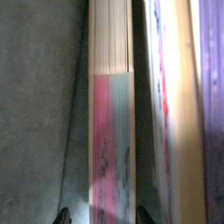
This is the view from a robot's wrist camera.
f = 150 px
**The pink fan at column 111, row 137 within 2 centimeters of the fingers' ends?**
no

